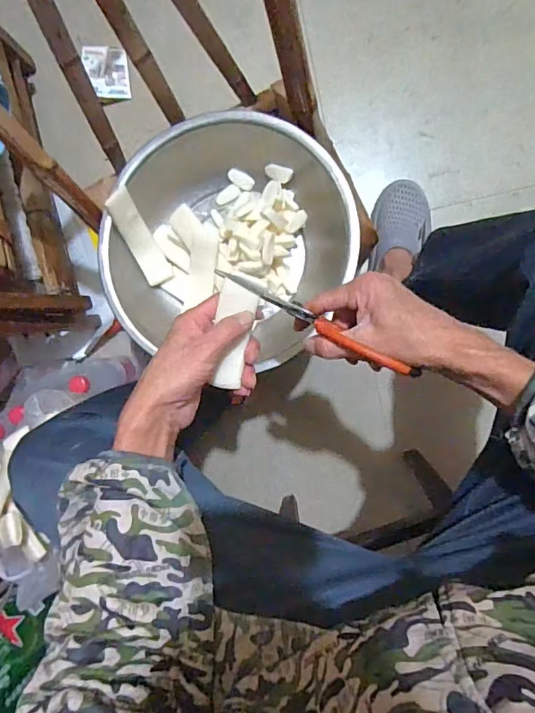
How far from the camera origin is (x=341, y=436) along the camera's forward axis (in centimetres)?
98.1

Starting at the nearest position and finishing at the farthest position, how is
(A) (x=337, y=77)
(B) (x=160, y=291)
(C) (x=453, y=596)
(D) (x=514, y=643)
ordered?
1. (D) (x=514, y=643)
2. (C) (x=453, y=596)
3. (B) (x=160, y=291)
4. (A) (x=337, y=77)

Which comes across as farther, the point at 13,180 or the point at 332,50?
the point at 332,50

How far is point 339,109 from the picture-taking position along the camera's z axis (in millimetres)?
914

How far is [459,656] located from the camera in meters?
0.27

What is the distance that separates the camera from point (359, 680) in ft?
0.95

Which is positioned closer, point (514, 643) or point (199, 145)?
point (514, 643)

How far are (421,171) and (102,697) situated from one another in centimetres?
93.1

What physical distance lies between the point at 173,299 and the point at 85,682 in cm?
48.5

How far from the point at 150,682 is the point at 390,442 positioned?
679 millimetres

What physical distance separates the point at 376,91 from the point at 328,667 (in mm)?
934

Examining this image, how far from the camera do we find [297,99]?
0.60m

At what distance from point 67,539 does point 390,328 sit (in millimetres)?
338

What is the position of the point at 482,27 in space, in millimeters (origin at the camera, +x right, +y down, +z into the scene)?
(397, -609, 911)

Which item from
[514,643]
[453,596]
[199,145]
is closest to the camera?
[514,643]

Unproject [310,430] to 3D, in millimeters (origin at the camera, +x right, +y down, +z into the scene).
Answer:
(87, 150, 990)

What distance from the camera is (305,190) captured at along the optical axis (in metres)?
0.67

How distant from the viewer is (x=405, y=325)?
0.41 meters

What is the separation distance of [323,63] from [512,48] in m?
0.34

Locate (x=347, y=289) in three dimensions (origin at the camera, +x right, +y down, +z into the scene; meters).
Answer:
(0.073, -0.061, 0.445)

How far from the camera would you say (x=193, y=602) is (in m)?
0.39

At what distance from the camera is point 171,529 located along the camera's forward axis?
15.80 inches

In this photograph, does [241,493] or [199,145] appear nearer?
[199,145]
